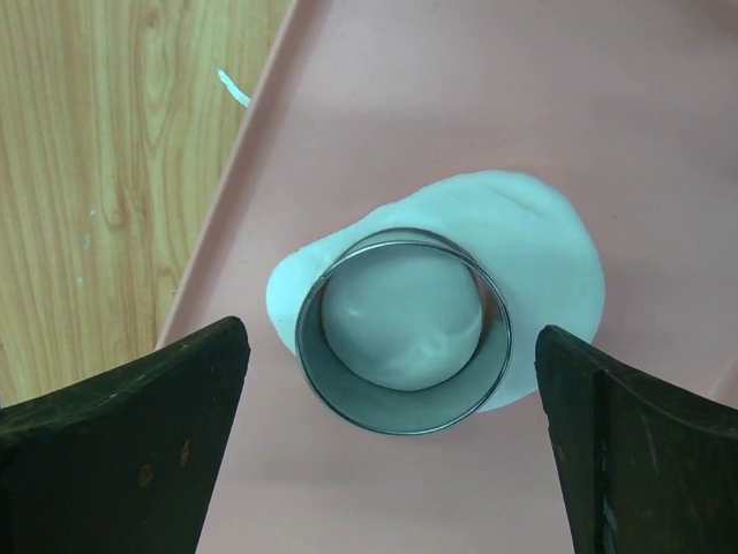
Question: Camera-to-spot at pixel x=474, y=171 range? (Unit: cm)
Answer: 18.4

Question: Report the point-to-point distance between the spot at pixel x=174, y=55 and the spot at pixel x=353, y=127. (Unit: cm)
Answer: 6.9

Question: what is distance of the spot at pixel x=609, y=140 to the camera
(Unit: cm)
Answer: 17.7

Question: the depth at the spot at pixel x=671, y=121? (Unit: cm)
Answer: 17.3

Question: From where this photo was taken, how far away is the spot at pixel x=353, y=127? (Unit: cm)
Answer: 18.3

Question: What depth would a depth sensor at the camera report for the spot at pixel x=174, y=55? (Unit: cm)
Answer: 18.3

